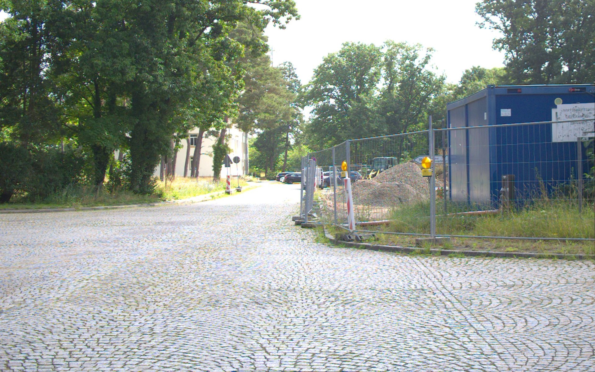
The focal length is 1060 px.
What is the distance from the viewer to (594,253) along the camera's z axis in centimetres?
1547

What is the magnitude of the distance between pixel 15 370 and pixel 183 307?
12.1 ft

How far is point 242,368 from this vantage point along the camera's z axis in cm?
809

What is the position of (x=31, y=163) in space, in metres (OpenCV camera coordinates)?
(-12.78, -0.89, 51.41)

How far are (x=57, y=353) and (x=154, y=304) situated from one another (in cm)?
318

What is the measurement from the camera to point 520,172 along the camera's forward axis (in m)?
21.9

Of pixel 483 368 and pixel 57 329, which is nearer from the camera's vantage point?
pixel 483 368

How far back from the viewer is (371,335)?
967 cm

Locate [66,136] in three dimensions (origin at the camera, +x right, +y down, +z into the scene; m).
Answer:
(-12.69, -2.50, 58.91)

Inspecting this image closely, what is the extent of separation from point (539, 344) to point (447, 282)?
4639mm

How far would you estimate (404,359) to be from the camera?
8.44m

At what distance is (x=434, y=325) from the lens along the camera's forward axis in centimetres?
1027

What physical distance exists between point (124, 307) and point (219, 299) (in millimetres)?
1155

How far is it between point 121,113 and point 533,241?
38242 mm

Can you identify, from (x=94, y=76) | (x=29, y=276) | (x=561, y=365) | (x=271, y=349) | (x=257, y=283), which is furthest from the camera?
(x=94, y=76)

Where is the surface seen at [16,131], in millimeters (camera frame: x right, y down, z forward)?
(-13788, -2466, 52398)

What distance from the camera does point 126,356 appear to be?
8.61 m

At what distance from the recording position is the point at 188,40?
173 feet

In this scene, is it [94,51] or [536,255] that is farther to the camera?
[94,51]

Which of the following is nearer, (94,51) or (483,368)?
(483,368)

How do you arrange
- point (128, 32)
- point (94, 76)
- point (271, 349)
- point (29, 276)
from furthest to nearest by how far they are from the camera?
point (94, 76) → point (128, 32) → point (29, 276) → point (271, 349)

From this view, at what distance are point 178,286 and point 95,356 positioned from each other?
4.86 metres

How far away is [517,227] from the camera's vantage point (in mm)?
18886
